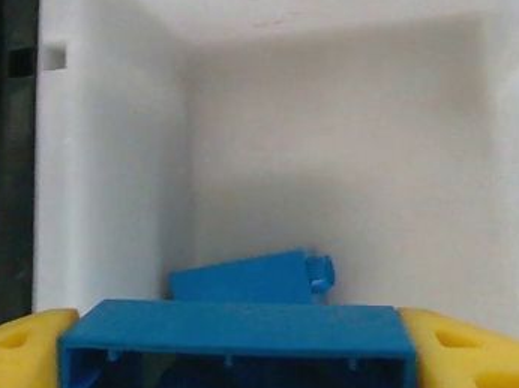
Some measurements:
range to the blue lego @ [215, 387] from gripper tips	12 mm
